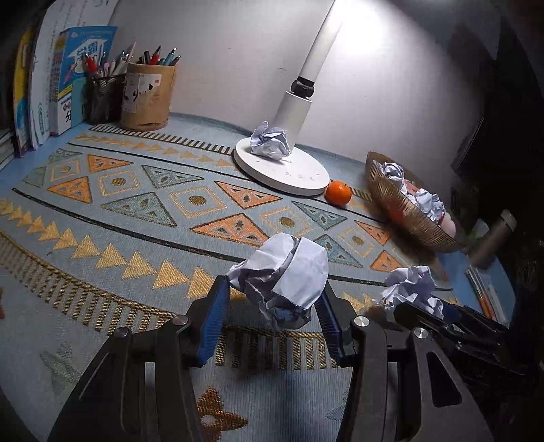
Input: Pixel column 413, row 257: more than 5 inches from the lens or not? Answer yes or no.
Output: yes
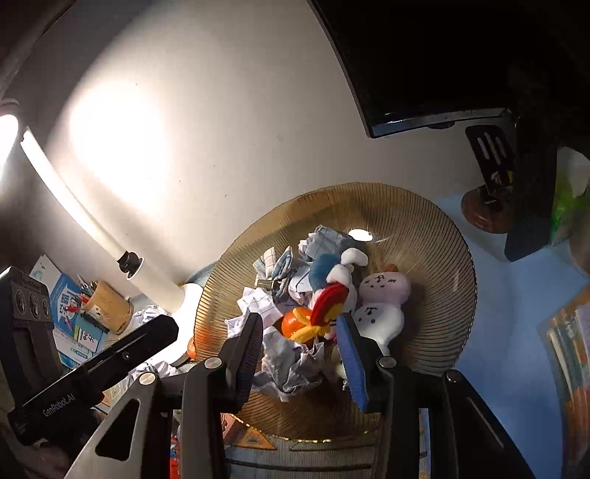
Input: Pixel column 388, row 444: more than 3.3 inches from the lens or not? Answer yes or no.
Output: no
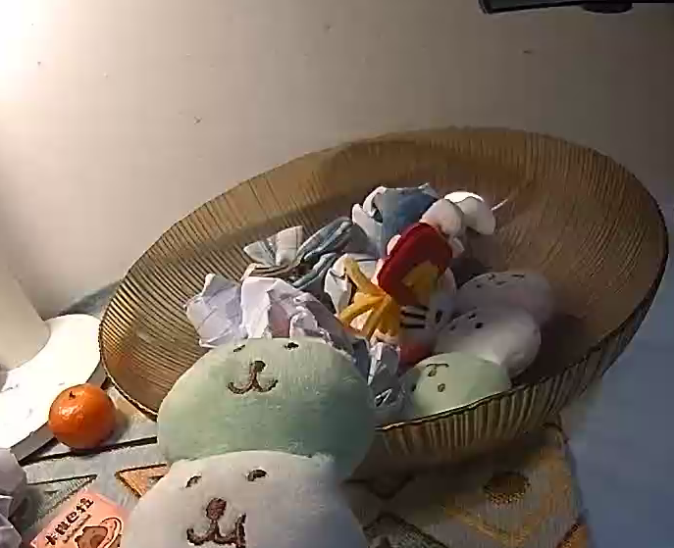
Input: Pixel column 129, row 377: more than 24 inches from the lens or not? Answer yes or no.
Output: no
